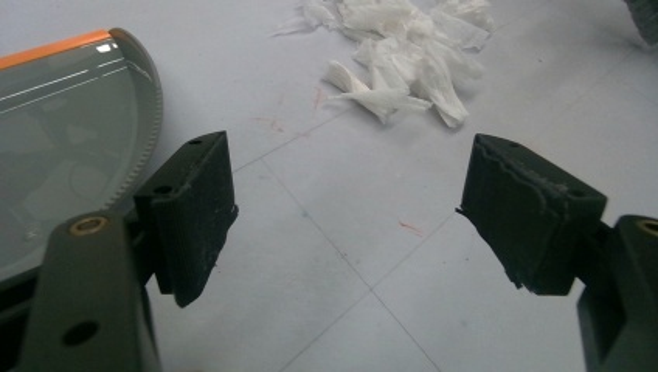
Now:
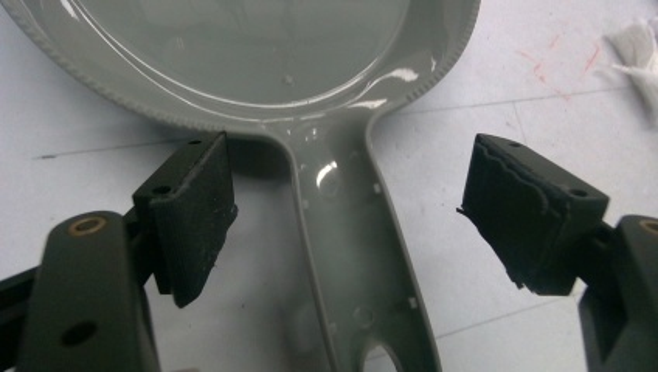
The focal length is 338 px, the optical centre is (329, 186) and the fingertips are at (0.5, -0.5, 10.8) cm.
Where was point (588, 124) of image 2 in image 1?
[332, 147]
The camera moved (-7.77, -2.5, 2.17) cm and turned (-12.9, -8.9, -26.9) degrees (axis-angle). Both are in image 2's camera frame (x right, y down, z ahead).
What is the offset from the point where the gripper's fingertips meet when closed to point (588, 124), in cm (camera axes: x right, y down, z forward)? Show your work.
In image 1: (332, 147)
Lens distortion: small
With the camera's turn undone = (332, 147) rotated by (12.9, 8.9, 26.9) degrees = (422, 87)
Disparity in x = 422 - 588 = -166 px
Pixels from centre = 422 - 329 = 93 px
Depth = (focal length * move right - pixels from centre * move ahead) / disparity = (338 * (-7.77) - 93 * 2.17) / (-166) = (-2626.26 - 201.81) / (-166) = -2828.07 / (-166) = 17.0 cm
Right of the camera: about 13.2 cm
Down from the camera: about -3.1 cm
From the fingertips = (right, down, depth) - fingertips = (13.2, -3.1, 17.0) - (0.5, -0.5, 10.8) = (12.7, -2.6, 6.2) cm
Would closing now pinch that exact spot? no
